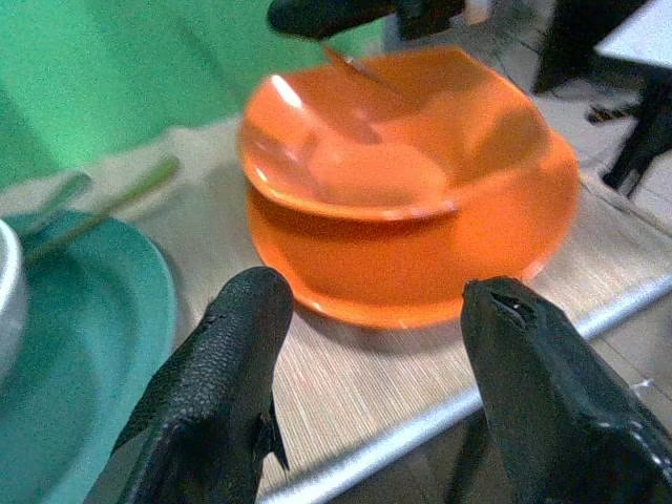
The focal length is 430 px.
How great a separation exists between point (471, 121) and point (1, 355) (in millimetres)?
285

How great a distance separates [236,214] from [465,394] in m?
0.186

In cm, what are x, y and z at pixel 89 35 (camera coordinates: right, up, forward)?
(-18.4, 15.9, 31.1)

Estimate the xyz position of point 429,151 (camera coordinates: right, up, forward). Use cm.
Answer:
(6.4, 7.1, 30.4)

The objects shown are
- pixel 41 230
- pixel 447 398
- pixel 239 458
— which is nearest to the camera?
pixel 239 458

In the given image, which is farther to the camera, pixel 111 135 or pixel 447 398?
pixel 111 135

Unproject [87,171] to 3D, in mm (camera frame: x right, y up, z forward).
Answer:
(-210, 67, 353)

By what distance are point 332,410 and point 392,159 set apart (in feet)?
0.604

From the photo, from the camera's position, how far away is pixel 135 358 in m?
0.203

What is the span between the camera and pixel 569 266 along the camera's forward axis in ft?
0.789

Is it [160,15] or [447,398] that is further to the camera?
[160,15]

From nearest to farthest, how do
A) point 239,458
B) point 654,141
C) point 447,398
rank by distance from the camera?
point 239,458, point 447,398, point 654,141

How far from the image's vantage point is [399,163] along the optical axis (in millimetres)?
305

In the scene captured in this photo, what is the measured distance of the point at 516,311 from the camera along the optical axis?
82 mm

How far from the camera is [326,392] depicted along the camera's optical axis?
204mm

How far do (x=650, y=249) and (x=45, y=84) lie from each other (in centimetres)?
42.3

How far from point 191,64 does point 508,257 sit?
29.2 centimetres

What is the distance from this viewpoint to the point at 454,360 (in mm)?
209

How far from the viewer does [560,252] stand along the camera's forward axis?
24.7cm

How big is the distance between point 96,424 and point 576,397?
20.5 cm

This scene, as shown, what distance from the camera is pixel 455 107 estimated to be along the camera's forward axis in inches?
11.67

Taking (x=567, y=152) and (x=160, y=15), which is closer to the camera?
(x=567, y=152)

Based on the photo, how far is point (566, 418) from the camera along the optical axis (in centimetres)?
6.1
